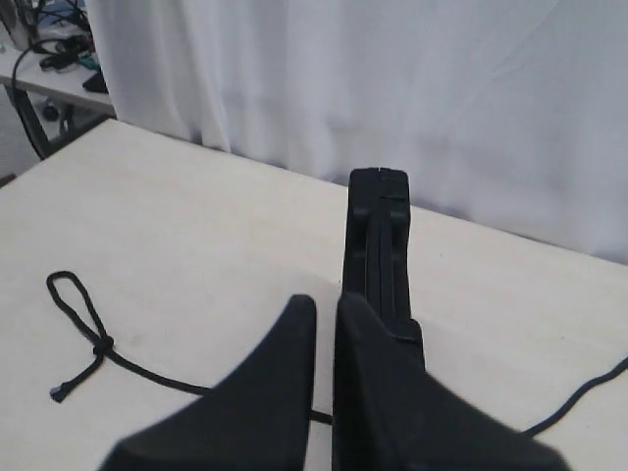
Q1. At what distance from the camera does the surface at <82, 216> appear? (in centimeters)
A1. 75.0 cm

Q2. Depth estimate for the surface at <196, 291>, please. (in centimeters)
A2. 63.9 cm

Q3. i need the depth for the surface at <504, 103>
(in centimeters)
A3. 61.8 cm

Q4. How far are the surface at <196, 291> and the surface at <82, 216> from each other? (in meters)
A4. 0.250 m

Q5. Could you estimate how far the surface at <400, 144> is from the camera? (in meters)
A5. 0.723 m

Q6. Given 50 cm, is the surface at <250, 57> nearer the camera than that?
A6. no

